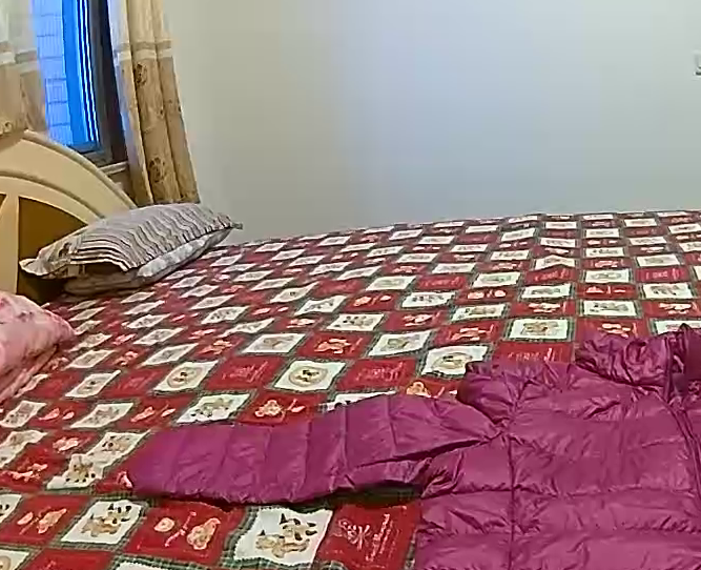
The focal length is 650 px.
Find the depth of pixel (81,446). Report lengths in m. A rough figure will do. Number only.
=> 0.8
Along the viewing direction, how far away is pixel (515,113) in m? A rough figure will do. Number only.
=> 2.3
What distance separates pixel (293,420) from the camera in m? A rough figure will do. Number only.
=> 0.7
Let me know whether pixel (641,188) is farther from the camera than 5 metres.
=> No
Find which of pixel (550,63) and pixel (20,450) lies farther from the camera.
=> pixel (550,63)
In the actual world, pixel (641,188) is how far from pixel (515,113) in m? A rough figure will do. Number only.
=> 0.6
